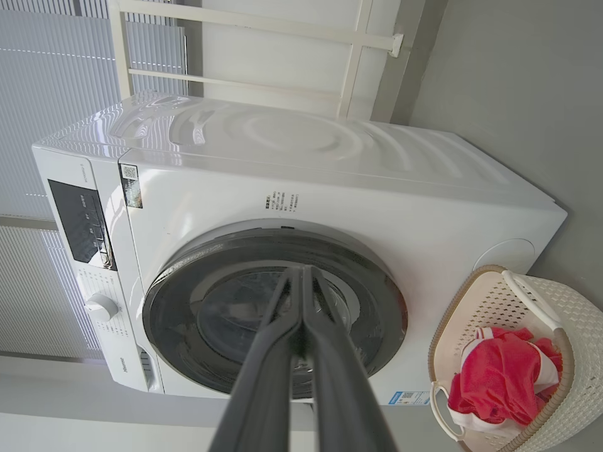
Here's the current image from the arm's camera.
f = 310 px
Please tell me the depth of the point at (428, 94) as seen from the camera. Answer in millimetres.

1116 millimetres.

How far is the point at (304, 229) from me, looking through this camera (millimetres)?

487 millimetres.

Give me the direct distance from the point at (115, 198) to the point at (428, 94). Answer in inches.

41.7 inches.

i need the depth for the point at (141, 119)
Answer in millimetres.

596 millimetres.

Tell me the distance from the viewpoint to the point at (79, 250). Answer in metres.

0.507 metres.

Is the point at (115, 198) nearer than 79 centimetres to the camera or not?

Yes.

